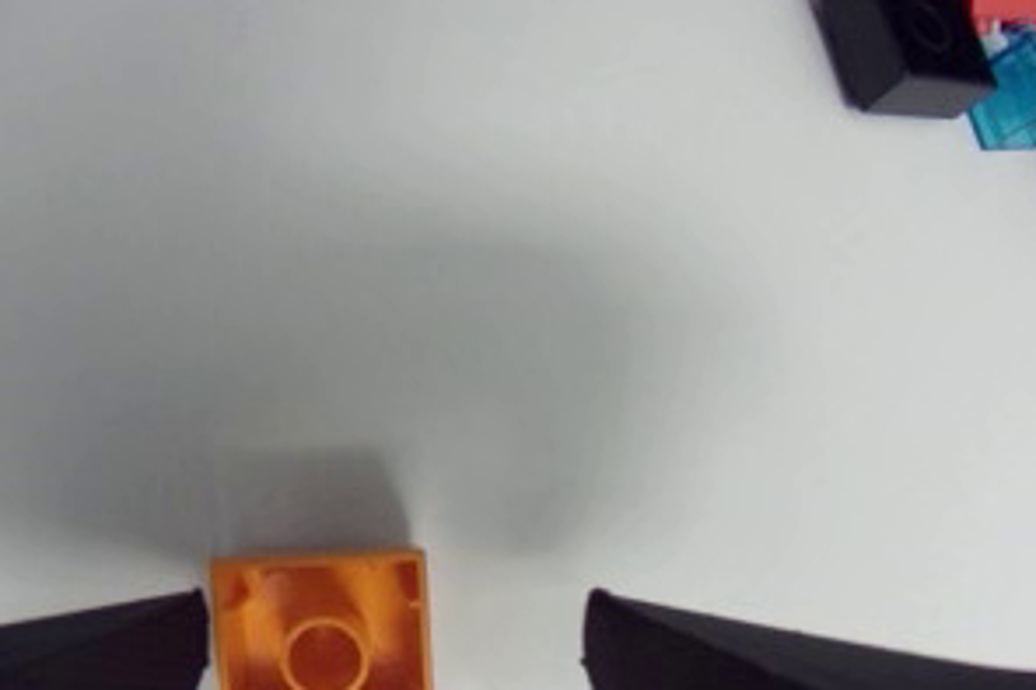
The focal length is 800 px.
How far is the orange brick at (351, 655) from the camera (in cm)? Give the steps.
Real span ~ 3.2 cm
Endpoints: (214, 661), (427, 652)
Span in the image = sqrt((427 - 214)**2 + (661 - 652)**2) = 213 px
Distance from the camera = focal length * real span / span in the image = 800 * 3.2 / 213 = 12.0 cm
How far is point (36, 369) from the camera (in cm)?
13.6
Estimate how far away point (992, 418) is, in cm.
14.6
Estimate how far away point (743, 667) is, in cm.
6.8
